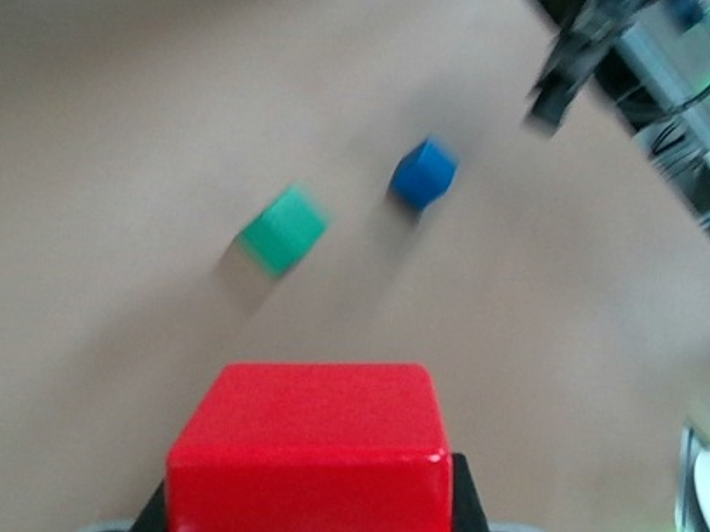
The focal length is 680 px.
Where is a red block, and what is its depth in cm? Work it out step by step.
Position in the image: (309, 470)
Opposite edges: (168, 504), (450, 504)
Apparent size = 450 - 168 = 282 px
Real size ≈ 4.9 cm
Depth = focal length · real size / apparent size = 680 · 4.9 / 282 = 11.8 cm
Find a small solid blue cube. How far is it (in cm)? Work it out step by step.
Position in the image: (424, 171)
Opposite edges: (401, 198), (449, 150)
Apparent size = √((449 - 401)² + (198 - 150)²) = 68 px
Real size ≈ 7.5 cm
Depth = focal length · real size / apparent size = 680 · 7.5 / 68 = 75.0 cm
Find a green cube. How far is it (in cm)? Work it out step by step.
Position in the image: (281, 234)
Opposite edges: (256, 260), (314, 202)
Apparent size = √((314 - 256)² + (260 - 202)²) = 82 px
Real size ≈ 7.2 cm
Depth = focal length · real size / apparent size = 680 · 7.2 / 82 = 59.7 cm
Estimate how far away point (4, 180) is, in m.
0.477
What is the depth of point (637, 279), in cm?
107.0
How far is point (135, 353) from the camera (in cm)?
47.8
